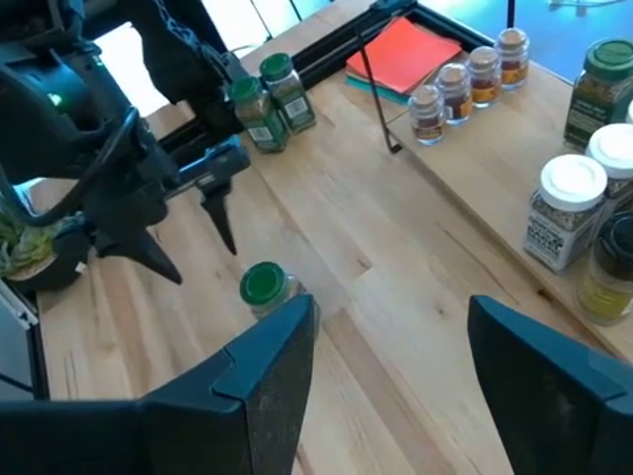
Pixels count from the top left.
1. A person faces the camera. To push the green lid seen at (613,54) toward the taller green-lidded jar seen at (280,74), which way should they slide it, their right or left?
right
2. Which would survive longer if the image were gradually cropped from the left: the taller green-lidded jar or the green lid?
the green lid
